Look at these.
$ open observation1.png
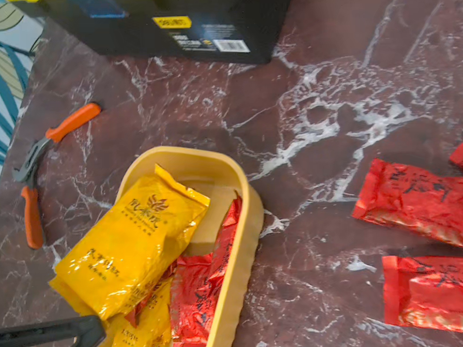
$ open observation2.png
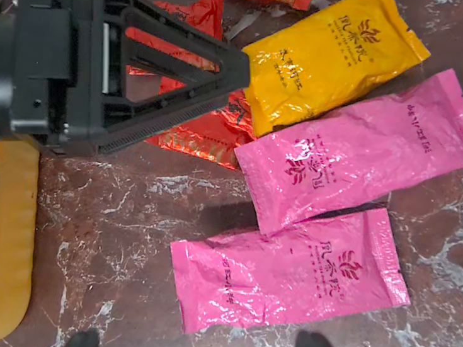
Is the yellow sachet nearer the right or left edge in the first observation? left
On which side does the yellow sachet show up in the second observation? right
